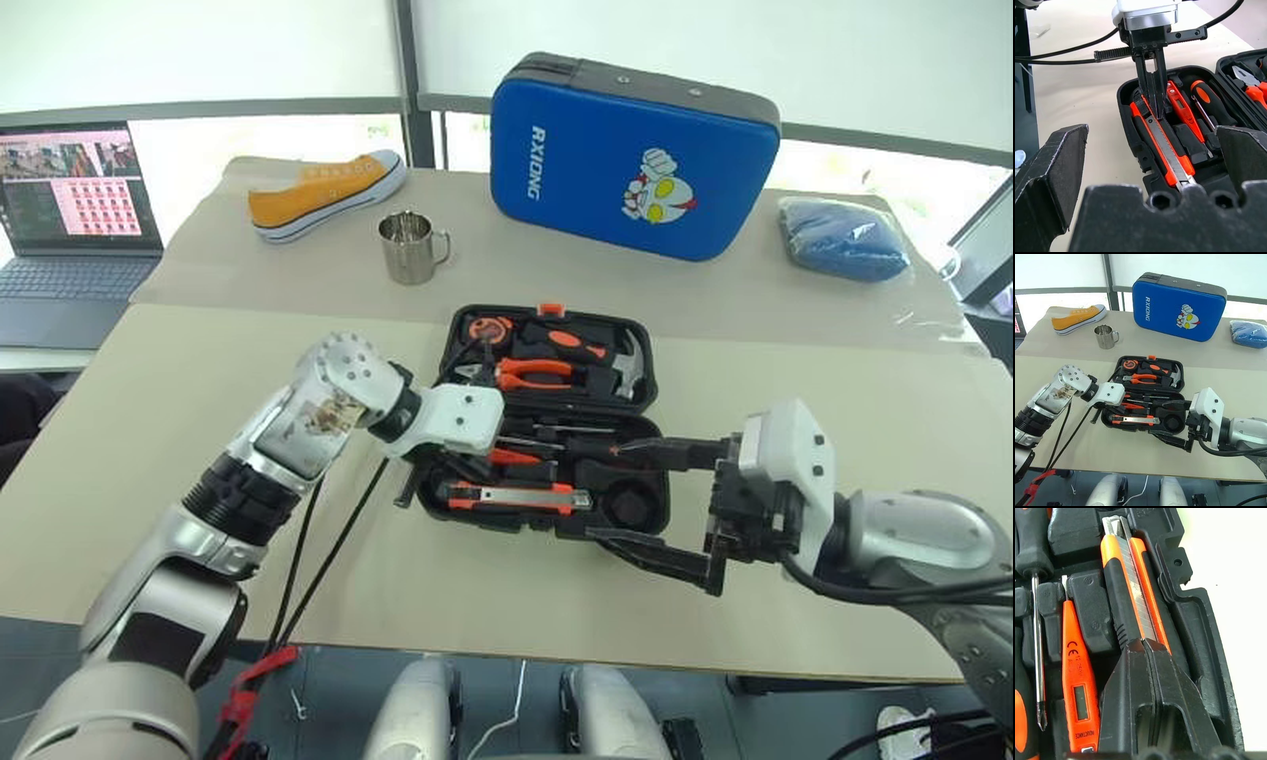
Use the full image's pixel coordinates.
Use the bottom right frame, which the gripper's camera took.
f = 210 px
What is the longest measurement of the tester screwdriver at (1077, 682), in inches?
3.2 inches
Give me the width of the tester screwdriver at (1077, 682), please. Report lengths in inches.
0.6 inches
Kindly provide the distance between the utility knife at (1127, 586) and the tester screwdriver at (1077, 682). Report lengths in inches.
2.3 inches
